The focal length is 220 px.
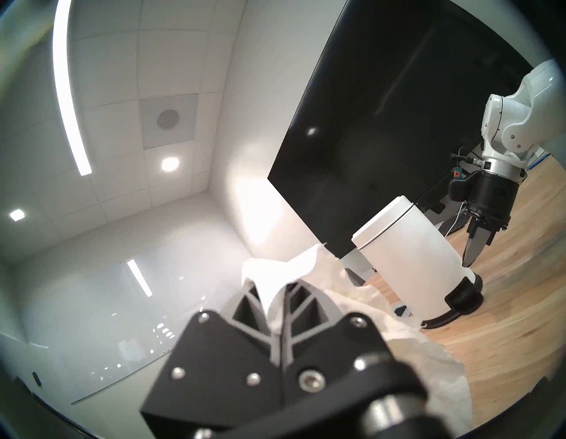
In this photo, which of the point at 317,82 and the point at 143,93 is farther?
the point at 143,93

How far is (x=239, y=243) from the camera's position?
310.5 centimetres

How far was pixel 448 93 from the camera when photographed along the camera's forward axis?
0.79m

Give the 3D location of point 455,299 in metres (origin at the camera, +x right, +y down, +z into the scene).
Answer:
(0.342, 0.160, 0.371)

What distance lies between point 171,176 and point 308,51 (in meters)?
2.21

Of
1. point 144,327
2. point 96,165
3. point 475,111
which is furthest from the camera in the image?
point 144,327

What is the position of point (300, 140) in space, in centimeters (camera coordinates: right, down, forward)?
(13.5, -54.9, 149.9)

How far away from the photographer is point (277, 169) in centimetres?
178.9

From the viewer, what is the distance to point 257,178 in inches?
90.47

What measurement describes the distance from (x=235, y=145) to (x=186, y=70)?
886mm

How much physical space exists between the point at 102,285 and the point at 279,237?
6.995 feet

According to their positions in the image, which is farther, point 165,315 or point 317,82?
point 165,315

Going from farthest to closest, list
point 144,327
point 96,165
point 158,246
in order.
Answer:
point 158,246, point 144,327, point 96,165

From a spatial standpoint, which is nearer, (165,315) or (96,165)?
(96,165)

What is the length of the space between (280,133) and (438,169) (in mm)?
1261

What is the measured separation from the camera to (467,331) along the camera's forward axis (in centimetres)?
31.1

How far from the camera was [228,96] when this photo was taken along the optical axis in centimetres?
218.7

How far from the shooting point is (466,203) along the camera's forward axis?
0.33m

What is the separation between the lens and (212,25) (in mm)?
1574

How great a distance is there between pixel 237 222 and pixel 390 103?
2.42 meters

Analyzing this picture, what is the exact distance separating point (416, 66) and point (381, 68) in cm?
17.1

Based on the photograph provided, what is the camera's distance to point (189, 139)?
8.038 feet

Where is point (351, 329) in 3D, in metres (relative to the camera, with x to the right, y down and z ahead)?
(0.024, 0.038, 0.071)
